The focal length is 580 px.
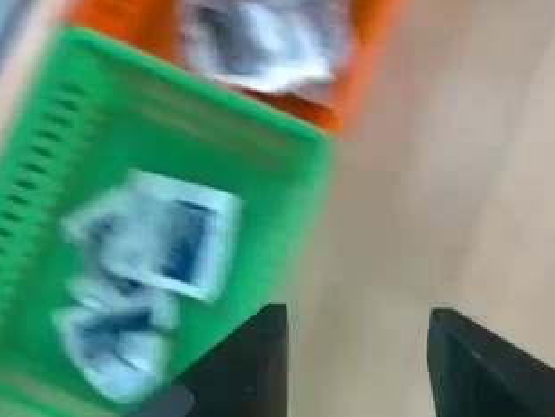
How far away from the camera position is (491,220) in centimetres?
26.9

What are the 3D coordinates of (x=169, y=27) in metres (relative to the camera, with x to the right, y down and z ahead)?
(-0.048, -0.081, 0.269)

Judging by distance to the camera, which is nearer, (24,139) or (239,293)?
(24,139)

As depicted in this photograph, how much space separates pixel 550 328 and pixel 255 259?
5.57 inches

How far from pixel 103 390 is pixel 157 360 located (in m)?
0.025

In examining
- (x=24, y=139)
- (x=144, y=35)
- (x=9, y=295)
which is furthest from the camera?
(x=144, y=35)

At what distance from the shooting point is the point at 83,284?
0.837 feet

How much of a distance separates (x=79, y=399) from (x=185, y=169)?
10.9 centimetres

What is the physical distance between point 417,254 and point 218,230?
3.63 inches

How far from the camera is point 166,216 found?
0.260 metres

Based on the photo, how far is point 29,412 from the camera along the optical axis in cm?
22.9

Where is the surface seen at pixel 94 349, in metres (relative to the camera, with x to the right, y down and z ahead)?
(-0.076, 0.059, 0.247)

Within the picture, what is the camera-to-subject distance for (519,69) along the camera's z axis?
0.279 metres

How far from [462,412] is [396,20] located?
0.233 meters

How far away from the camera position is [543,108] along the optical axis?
0.907ft

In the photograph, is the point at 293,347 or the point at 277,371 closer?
the point at 277,371

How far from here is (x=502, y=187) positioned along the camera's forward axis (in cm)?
27.1

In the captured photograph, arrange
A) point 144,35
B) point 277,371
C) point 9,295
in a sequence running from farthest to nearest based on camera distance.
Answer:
1. point 144,35
2. point 9,295
3. point 277,371

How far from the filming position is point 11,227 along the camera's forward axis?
232mm

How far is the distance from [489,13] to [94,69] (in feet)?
0.610

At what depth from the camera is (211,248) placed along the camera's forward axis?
25.8 centimetres

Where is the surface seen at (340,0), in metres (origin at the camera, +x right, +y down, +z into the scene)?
(0.028, -0.091, 0.260)

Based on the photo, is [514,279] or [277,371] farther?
[514,279]
